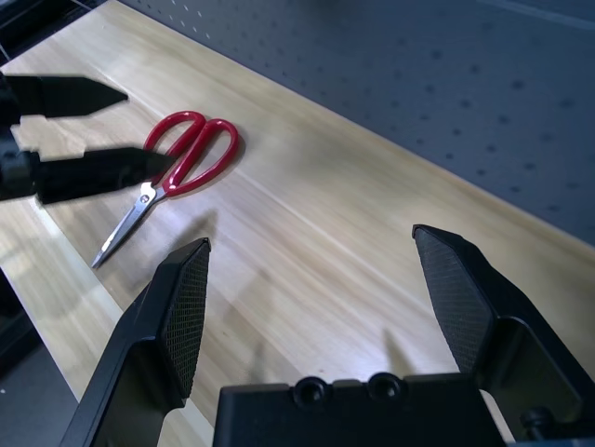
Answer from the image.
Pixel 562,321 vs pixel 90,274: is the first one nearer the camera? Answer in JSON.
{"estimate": true}
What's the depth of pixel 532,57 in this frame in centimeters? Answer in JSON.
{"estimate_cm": 16.8}
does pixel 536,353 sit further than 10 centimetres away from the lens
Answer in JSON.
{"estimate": false}
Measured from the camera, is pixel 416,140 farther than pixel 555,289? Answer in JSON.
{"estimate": true}
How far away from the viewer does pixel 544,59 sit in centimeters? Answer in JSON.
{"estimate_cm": 16.6}
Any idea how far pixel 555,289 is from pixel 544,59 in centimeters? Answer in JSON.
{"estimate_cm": 13.6}
